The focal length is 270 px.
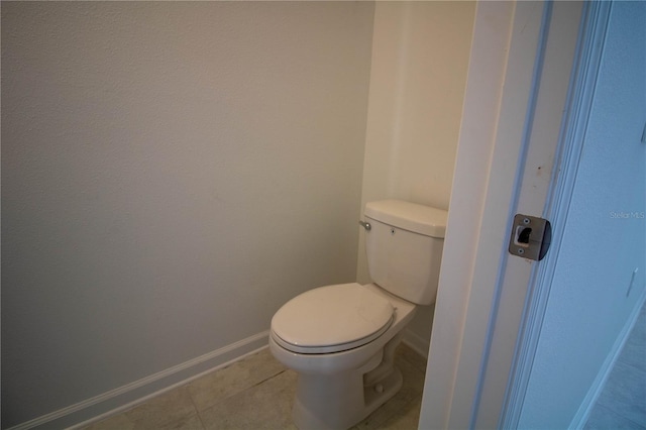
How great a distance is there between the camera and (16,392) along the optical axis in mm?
861

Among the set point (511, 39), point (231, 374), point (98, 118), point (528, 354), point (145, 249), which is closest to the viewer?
point (511, 39)

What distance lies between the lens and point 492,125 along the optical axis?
346 mm

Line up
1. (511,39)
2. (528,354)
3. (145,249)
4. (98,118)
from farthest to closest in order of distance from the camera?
(145,249) > (98,118) > (528,354) > (511,39)

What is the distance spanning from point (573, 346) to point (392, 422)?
697mm

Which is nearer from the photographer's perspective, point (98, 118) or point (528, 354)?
point (528, 354)

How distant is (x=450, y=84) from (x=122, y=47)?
1146mm

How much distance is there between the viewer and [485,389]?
1.35 feet

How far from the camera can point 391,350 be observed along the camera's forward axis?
1.12m

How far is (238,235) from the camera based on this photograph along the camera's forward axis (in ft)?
3.86

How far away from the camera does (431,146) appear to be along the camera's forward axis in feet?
3.84

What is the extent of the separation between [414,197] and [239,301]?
942mm

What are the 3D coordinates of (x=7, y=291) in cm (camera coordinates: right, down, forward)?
(-94, 23, 80)

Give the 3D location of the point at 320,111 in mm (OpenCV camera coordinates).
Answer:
(-12, -482, 1259)

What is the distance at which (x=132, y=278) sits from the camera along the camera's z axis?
0.99 metres

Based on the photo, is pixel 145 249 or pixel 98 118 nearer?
pixel 98 118

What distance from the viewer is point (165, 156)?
96 cm

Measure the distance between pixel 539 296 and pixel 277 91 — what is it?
1.10 m

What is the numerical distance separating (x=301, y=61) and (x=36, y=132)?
92cm

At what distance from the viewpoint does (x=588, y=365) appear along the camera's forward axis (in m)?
0.87

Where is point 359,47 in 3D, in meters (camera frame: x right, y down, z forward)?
(0.18, -0.80, 1.30)

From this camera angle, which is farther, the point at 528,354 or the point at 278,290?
the point at 278,290

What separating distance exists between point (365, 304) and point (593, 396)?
96cm
